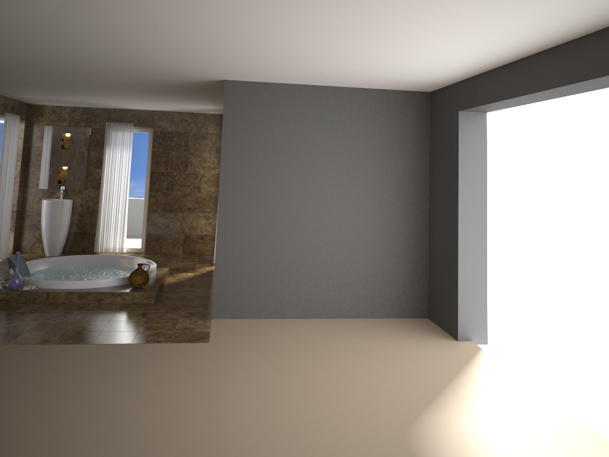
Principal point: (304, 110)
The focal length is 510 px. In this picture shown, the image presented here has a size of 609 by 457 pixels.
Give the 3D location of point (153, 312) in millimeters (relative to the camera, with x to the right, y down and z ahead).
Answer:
(-1609, 2145, 5464)

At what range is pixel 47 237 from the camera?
8.32 meters

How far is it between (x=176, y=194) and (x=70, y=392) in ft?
18.4

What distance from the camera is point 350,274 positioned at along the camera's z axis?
218 inches

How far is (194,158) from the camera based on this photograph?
9.18 metres

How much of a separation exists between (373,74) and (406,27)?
1638 millimetres

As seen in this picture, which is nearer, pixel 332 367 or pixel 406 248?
pixel 332 367

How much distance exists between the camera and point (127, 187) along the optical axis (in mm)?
8944

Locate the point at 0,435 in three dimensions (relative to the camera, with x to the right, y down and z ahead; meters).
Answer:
(-1.74, 1.86, 2.94)

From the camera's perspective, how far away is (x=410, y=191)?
5739mm

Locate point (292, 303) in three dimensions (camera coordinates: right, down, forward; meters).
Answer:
(-0.13, 2.04, 5.43)

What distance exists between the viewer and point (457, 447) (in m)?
2.99

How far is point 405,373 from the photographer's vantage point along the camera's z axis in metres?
4.05

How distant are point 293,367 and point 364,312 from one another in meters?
1.61

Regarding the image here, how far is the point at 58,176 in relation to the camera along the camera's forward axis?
8.81 m

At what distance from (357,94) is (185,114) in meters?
4.42

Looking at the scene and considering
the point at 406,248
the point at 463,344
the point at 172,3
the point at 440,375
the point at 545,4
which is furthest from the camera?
the point at 406,248

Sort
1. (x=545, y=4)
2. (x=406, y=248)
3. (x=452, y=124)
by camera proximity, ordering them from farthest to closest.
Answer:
(x=406, y=248) → (x=452, y=124) → (x=545, y=4)

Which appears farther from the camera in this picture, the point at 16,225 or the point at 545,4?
the point at 16,225

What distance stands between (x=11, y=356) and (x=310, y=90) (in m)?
3.62

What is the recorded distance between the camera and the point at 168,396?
3513mm

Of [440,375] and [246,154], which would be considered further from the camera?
[246,154]

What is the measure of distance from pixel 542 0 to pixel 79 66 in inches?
168
